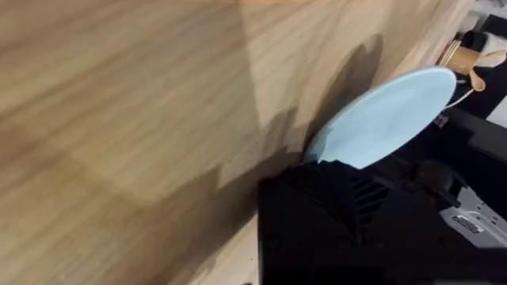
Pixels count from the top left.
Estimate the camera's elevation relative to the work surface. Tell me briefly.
The camera is 0.050 m above the work surface.
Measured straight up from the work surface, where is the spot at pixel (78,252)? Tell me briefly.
The spot at pixel (78,252) is 0.000 m above the work surface.
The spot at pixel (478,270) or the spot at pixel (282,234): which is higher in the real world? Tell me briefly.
The one that's higher is the spot at pixel (478,270).
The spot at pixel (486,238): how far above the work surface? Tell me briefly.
Measured up from the work surface, the spot at pixel (486,238) is at 0.225 m.
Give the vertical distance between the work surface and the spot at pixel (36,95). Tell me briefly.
The spot at pixel (36,95) is 0.000 m above the work surface.
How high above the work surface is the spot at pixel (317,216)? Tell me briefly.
Measured up from the work surface, the spot at pixel (317,216) is at 0.037 m.
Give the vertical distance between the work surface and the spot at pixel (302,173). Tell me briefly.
Measured up from the work surface, the spot at pixel (302,173) is at 0.018 m.
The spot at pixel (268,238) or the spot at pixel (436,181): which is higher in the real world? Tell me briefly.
The one that's higher is the spot at pixel (436,181).
